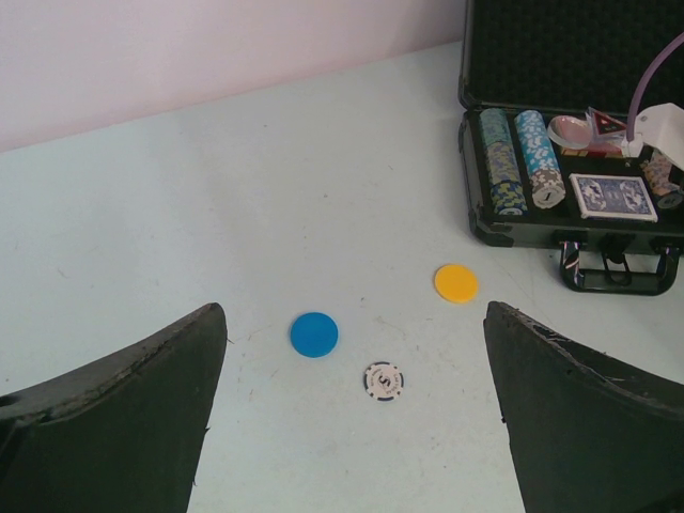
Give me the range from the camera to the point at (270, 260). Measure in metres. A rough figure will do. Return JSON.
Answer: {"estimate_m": 0.54}
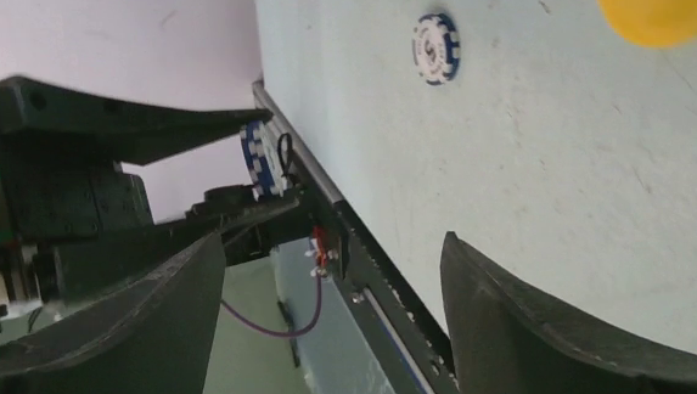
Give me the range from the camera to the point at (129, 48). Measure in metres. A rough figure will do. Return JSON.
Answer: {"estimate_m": 0.75}
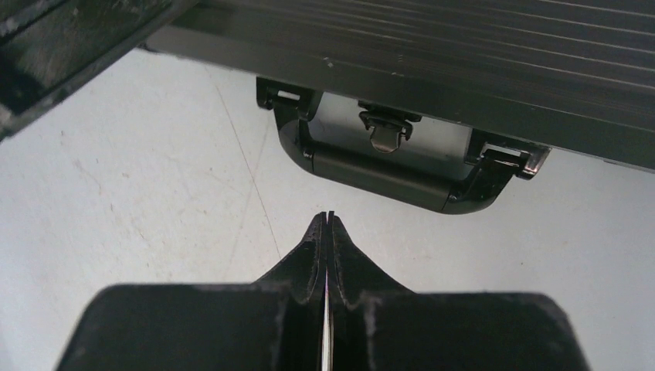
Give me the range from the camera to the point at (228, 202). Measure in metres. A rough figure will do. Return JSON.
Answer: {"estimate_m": 0.27}
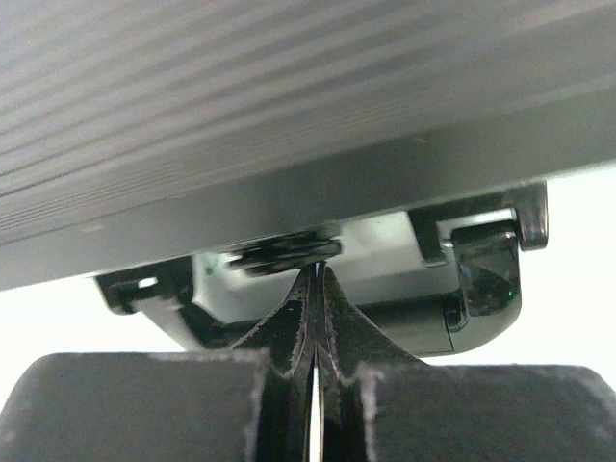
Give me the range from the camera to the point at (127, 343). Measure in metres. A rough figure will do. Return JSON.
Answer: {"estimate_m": 0.22}
